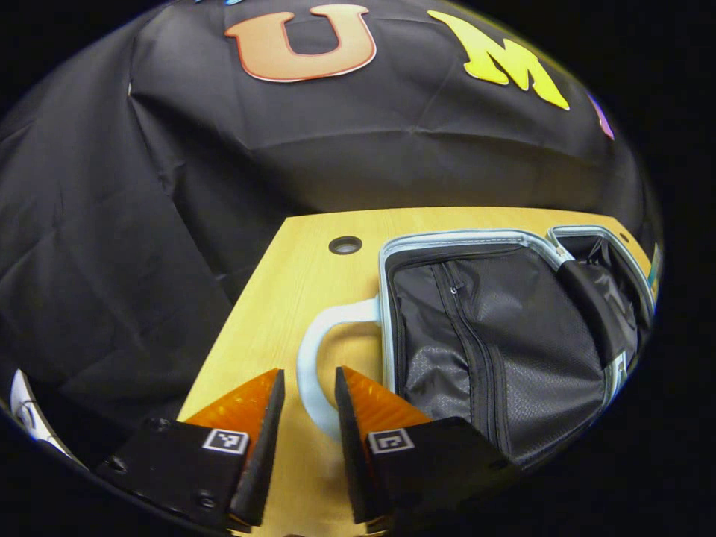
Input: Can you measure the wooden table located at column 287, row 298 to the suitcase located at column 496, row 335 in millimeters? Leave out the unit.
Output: 215
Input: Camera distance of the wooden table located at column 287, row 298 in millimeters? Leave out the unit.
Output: 251
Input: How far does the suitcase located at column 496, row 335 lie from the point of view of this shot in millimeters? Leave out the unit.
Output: 166
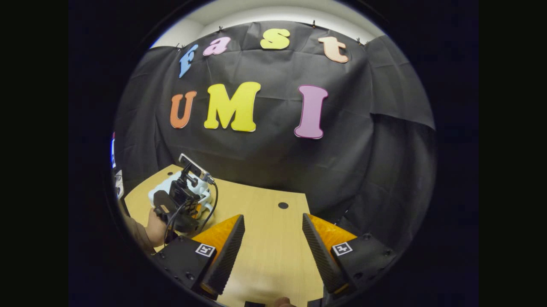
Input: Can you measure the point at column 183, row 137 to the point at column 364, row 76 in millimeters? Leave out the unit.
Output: 1354
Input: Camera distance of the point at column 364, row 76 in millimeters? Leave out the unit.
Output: 576
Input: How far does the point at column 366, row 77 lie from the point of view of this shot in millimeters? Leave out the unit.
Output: 576
